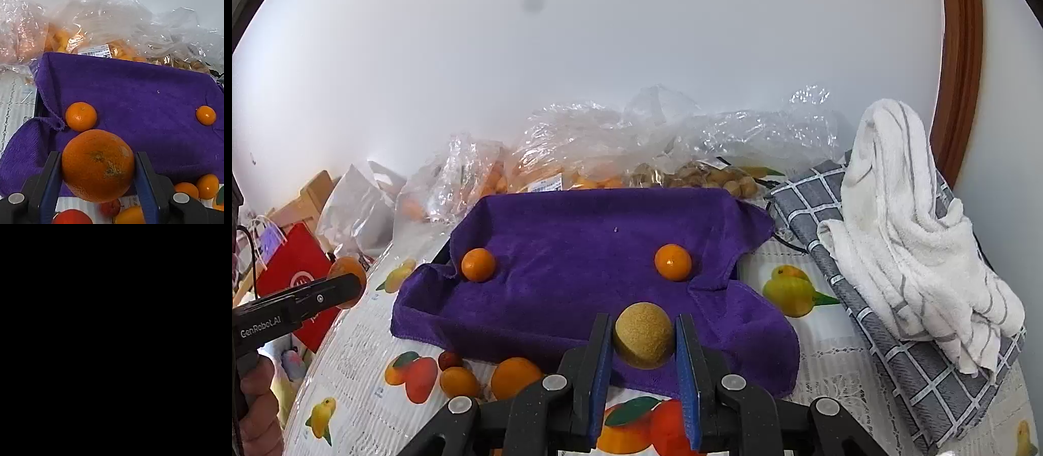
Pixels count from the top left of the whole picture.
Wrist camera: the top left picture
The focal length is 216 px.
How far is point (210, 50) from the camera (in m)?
0.37
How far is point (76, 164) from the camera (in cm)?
10.3
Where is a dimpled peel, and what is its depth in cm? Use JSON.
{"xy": [98, 165], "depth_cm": 10.3}
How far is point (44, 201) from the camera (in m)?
0.07
